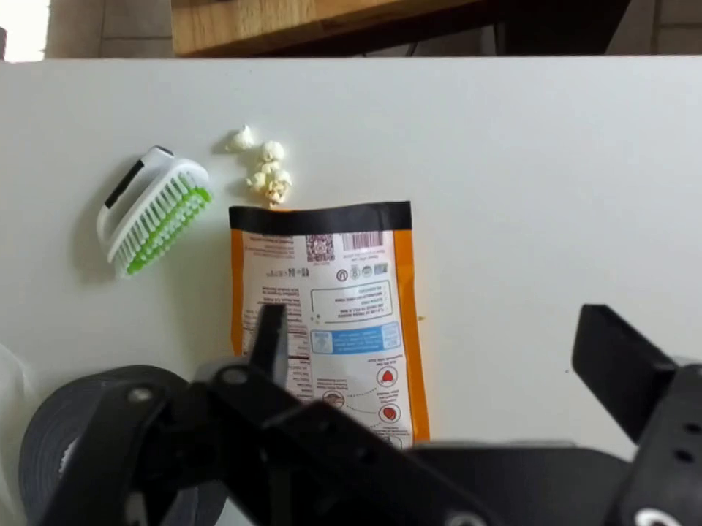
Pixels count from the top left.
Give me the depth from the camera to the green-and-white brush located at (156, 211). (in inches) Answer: ~15 in
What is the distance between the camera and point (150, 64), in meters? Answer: ~0.43 m
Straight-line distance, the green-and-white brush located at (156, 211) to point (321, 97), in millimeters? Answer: ~147 mm
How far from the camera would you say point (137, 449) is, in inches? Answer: ~4 in
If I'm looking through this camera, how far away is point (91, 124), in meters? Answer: ~0.44 m
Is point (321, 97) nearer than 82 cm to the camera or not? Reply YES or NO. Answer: YES
